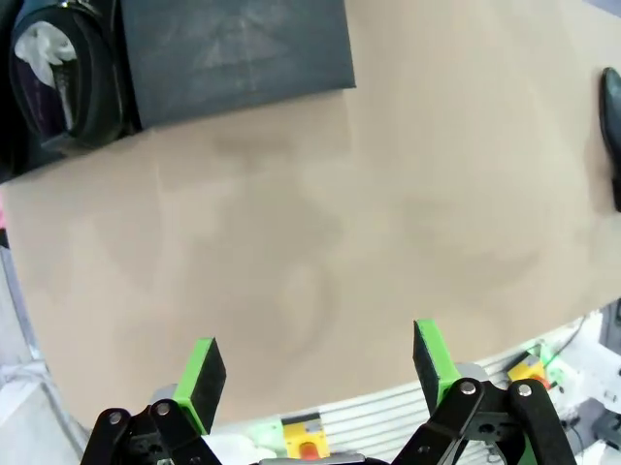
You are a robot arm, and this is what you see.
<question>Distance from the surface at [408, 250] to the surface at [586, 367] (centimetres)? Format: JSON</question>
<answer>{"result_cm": 57.2}</answer>
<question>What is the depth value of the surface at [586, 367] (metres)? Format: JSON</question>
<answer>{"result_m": 0.569}</answer>
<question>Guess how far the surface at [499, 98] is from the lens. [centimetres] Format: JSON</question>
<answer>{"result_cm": 41.3}</answer>
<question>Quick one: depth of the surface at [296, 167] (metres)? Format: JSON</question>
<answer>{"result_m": 0.391}</answer>
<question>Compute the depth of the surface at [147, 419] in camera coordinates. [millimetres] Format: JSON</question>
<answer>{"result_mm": 90}</answer>
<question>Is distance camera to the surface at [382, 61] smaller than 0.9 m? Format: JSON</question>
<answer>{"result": true}</answer>
